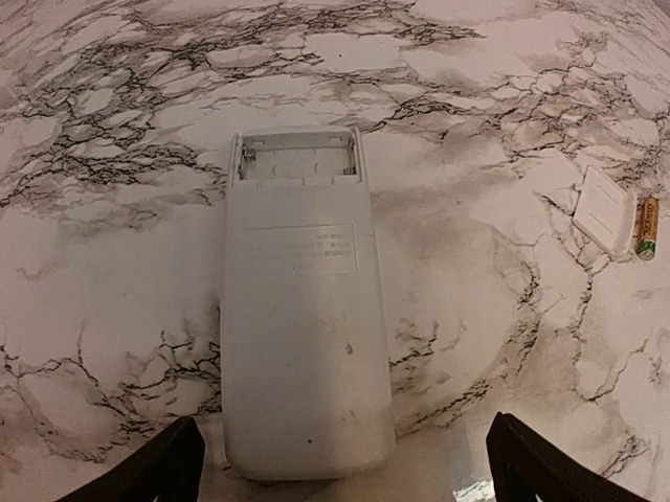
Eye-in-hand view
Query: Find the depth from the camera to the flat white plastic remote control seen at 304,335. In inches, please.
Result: It's roughly 4.1 in from the lens.
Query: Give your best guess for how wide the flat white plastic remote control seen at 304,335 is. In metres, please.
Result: 0.051 m
